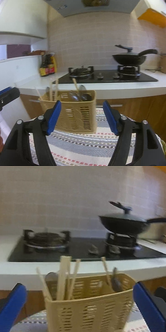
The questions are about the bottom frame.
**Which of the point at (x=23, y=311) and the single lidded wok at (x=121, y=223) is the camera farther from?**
the single lidded wok at (x=121, y=223)

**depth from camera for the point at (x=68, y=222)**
roughly 0.935 metres

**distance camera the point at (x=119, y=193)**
roughly 0.991 metres

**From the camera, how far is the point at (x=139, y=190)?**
roughly 1.040 metres

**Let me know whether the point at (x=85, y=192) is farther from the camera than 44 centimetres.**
yes

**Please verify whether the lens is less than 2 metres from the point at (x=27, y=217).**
yes

